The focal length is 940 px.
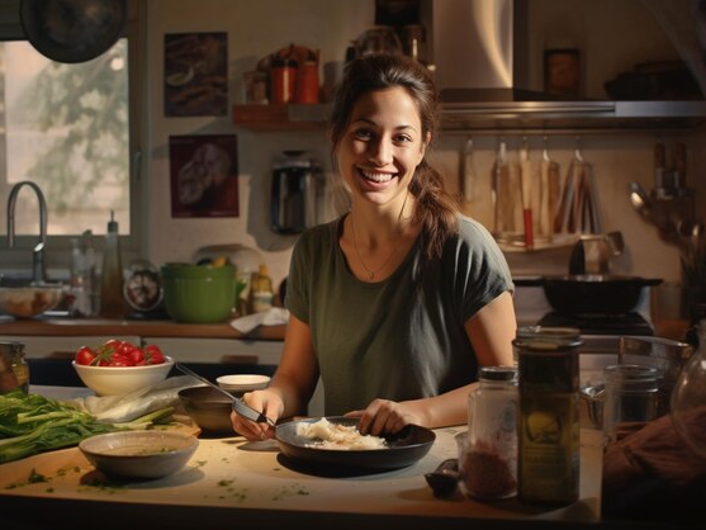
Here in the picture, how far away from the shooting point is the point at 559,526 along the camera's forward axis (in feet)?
4.03

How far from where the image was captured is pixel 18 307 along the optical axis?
376 cm

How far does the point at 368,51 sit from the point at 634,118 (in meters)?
1.09

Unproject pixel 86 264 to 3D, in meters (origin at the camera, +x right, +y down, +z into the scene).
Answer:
(-1.14, 0.00, 4.05)

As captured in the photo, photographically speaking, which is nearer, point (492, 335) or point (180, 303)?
point (492, 335)

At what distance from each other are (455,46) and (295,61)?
66 centimetres

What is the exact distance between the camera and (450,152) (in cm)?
404

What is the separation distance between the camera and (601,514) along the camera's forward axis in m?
1.25

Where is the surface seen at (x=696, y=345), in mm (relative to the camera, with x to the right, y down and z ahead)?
(576, 135, 1580)

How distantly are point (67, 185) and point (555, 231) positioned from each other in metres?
2.24

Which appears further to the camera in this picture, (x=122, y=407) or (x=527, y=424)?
(x=122, y=407)

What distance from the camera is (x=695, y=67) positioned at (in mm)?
3558

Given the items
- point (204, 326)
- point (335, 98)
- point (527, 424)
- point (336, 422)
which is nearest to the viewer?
point (527, 424)

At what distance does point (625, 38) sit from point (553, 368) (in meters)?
3.03

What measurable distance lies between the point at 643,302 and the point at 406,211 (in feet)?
6.51

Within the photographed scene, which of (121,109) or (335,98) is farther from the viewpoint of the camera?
(121,109)

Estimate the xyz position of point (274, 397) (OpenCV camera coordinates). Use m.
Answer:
(-0.15, 0.26, 1.83)

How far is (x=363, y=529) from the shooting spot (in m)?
1.26

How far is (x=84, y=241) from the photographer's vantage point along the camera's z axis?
14.3 feet

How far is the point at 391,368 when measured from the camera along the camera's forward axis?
6.73ft

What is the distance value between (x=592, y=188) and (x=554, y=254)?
1.04 ft

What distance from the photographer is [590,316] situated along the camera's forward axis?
343 cm

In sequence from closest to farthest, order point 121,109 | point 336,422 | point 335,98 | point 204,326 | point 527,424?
point 527,424 < point 336,422 < point 335,98 < point 204,326 < point 121,109
